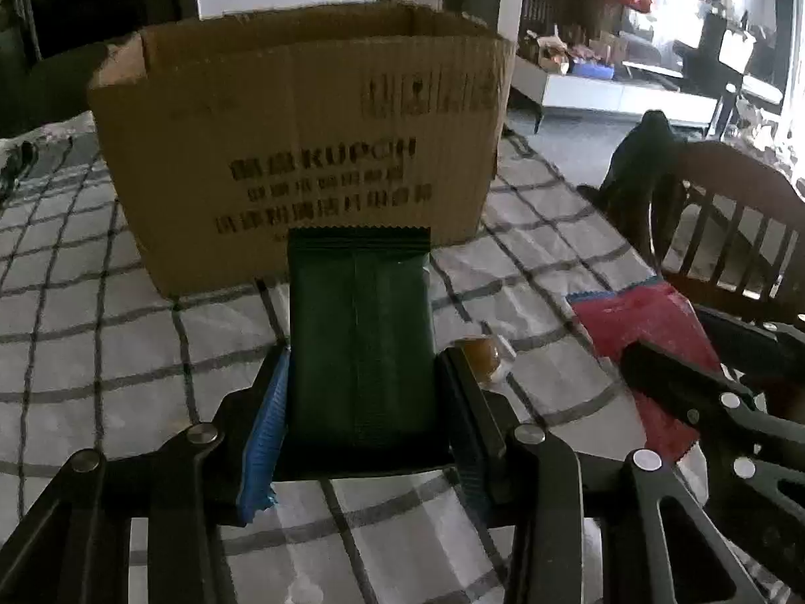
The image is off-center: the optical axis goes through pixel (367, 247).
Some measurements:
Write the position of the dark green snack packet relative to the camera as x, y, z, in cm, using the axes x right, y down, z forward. [-0.1, 3.8, 11.1]
